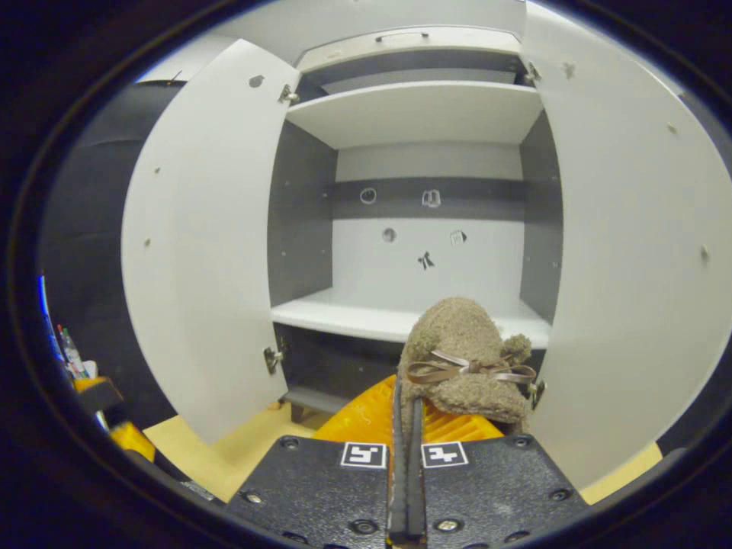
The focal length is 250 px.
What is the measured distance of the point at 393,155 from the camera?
576 mm

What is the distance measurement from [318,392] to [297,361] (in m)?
0.091

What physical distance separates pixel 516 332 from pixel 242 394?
1.494ft

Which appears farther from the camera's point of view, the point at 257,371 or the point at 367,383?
the point at 367,383

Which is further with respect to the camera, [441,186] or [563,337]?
[441,186]

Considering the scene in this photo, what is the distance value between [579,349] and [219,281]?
0.484 meters

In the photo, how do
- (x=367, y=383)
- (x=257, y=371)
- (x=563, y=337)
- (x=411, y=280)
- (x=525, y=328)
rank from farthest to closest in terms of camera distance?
1. (x=411, y=280)
2. (x=367, y=383)
3. (x=257, y=371)
4. (x=525, y=328)
5. (x=563, y=337)

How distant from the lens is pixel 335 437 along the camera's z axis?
79mm

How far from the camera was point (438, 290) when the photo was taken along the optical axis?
1.916ft

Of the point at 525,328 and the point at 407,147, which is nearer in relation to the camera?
the point at 525,328

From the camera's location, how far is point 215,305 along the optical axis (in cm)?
31.1

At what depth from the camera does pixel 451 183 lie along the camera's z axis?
53.2 cm

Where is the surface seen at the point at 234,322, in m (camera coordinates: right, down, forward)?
(-0.214, 0.083, 0.345)

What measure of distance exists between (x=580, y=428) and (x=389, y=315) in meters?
0.354

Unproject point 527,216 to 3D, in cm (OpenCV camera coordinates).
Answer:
(35.6, -15.3, 44.7)

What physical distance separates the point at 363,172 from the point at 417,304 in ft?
1.402

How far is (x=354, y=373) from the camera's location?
0.521 metres

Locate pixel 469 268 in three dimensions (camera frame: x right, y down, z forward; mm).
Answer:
(246, -17, 547)

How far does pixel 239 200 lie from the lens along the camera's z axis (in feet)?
1.124

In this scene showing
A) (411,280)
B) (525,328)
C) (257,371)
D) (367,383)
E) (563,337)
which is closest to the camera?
(563,337)

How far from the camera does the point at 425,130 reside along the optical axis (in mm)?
475

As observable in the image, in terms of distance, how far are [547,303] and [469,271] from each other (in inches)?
9.68

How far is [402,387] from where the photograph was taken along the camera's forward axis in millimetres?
113
